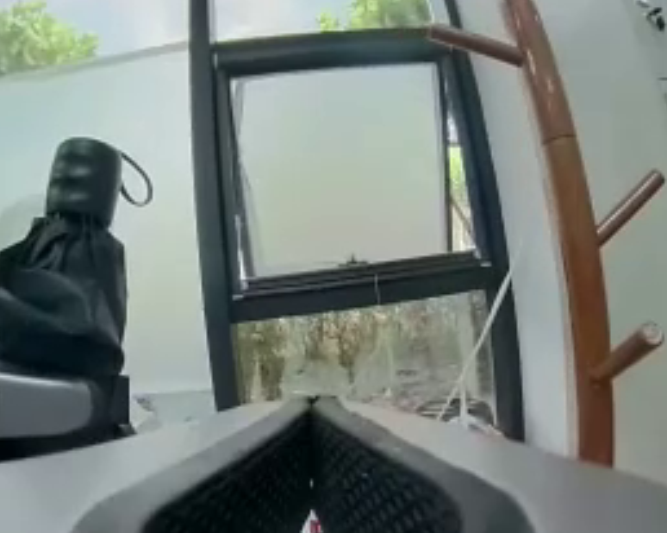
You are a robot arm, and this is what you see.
<question>Quick one: depth of the coat stand? (in m)
Answer NOT_FOUND if you can't see it.</question>
<answer>approx. 0.30 meters</answer>
<question>What distance is there between point <301, 76> and the umbrella at <68, 275>? (in m)
Answer NOT_FOUND if you can't see it.</question>
<answer>approx. 1.28 meters</answer>
<question>Camera-to-point <298, 182> range? (in m)</question>
<answer>approx. 1.32 meters</answer>
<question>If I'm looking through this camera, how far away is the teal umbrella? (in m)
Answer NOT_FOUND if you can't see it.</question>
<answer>NOT_FOUND</answer>
<question>Tell me how far into the scene point <660, 291> sits, measured from the camera. (in m)</question>
<answer>approx. 0.65 meters</answer>
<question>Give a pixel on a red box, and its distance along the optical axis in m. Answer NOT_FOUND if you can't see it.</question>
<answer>NOT_FOUND</answer>
